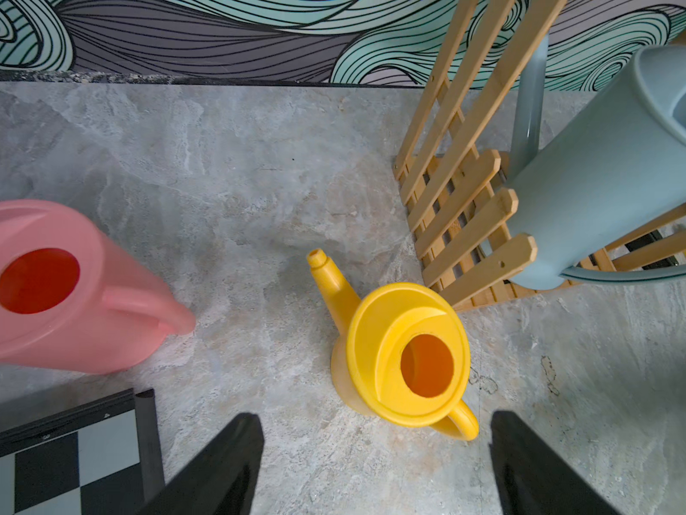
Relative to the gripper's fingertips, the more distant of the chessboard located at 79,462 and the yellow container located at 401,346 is the chessboard.
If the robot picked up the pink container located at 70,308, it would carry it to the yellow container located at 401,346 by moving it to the right in the frame.
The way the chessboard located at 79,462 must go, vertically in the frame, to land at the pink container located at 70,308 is up.
